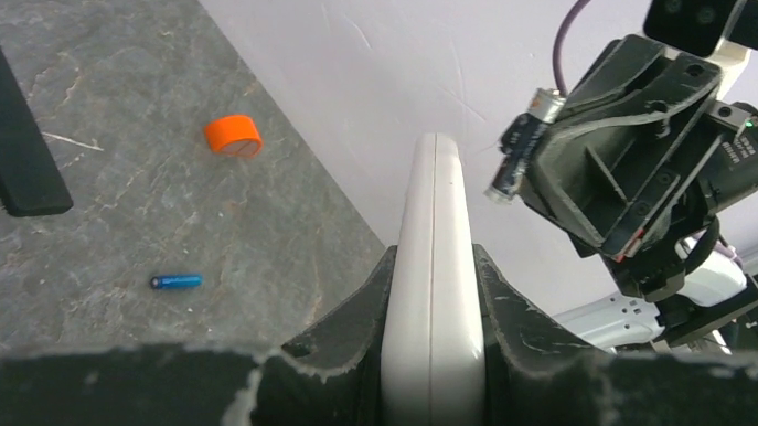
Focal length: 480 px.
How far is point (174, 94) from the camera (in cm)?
53.0
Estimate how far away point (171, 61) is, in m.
0.557
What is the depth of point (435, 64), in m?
0.738
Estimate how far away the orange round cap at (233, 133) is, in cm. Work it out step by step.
Physical size ≈ 4.6 cm
Endpoints: (233, 115), (233, 155)
Apparent size = 155 - 115 = 40 px
Distance from the camera = focal length × physical size / apparent size = 480 × 4.6 / 40 = 55.2 cm
